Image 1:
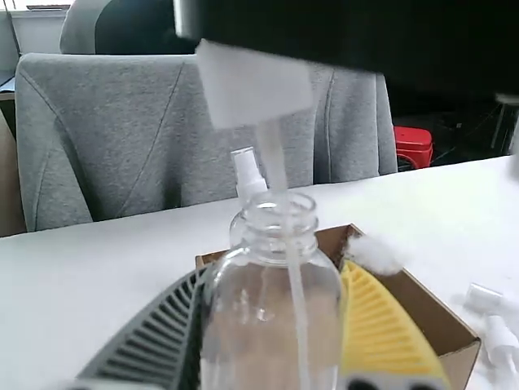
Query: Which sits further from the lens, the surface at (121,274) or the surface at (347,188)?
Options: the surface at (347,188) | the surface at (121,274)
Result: the surface at (347,188)
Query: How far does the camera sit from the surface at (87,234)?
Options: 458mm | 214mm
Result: 458mm
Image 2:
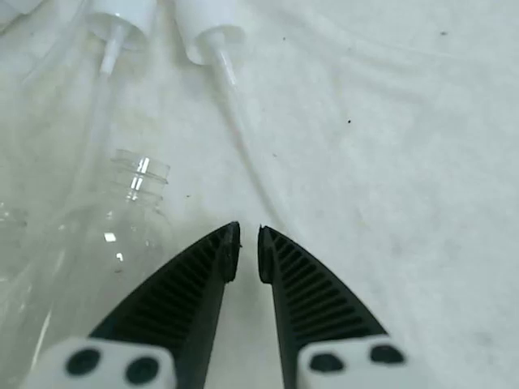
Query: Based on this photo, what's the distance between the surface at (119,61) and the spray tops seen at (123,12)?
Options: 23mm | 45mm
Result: 23mm
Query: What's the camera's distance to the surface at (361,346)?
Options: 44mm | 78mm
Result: 78mm
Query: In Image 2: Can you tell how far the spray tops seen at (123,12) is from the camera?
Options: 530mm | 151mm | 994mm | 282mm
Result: 151mm
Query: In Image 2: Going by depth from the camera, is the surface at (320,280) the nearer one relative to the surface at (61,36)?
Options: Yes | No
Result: Yes
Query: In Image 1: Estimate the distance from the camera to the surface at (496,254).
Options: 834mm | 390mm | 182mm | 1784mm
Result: 390mm
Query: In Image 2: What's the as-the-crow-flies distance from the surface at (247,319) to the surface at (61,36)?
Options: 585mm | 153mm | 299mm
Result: 153mm
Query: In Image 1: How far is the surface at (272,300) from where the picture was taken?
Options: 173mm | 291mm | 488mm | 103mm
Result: 103mm
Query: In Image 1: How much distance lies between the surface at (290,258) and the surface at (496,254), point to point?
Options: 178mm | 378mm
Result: 378mm
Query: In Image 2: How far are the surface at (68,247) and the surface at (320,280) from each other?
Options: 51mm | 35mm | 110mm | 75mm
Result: 110mm
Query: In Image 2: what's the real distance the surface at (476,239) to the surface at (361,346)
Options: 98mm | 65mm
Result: 98mm
